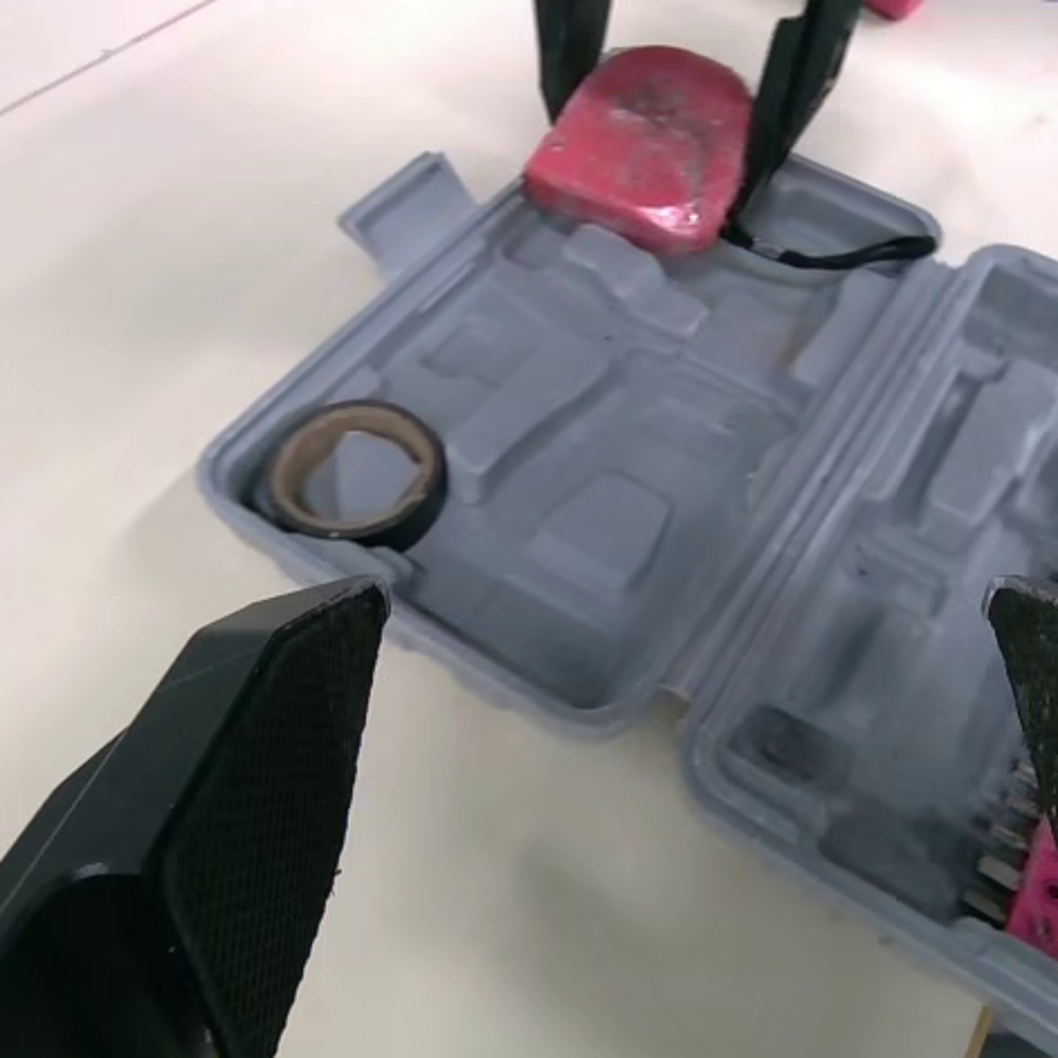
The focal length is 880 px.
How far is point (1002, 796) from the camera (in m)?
0.184
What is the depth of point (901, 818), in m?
0.181
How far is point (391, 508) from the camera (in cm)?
20.6
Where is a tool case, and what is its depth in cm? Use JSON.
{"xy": [746, 481], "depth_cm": 22.1}
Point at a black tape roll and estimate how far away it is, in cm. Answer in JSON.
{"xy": [400, 526], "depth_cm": 20.5}
